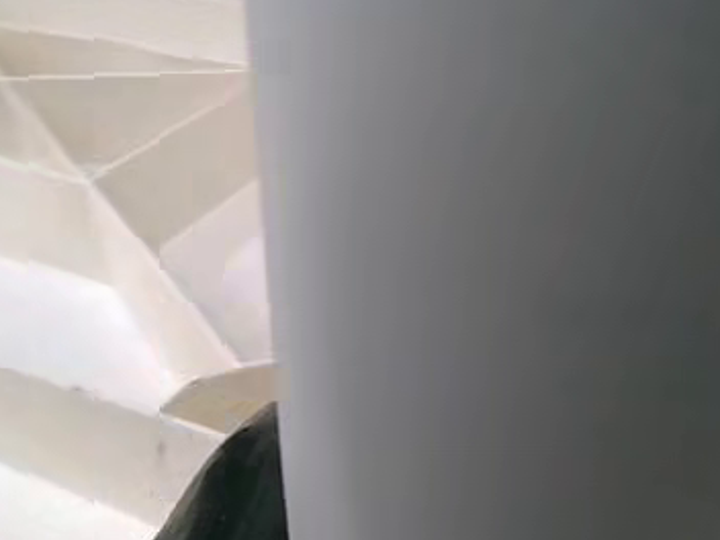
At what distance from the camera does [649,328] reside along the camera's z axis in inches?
1.85

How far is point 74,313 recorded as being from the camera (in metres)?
0.214

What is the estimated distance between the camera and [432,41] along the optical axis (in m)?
0.046

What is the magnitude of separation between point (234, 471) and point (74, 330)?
0.151m

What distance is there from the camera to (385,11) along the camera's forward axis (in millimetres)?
46

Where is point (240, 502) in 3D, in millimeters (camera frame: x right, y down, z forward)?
(-9, 18, 66)

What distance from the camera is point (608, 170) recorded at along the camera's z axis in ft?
0.145

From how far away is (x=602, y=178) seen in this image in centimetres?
4.4

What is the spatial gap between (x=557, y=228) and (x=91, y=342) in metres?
0.174

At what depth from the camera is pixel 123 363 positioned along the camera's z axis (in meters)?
0.192

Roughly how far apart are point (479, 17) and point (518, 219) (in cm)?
1.1

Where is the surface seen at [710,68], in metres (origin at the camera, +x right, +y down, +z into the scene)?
(0.018, -0.010, 0.041)

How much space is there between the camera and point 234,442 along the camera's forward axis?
0.072 metres

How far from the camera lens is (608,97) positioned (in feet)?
0.141

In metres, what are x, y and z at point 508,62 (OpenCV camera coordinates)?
(0.008, -0.011, 0.044)
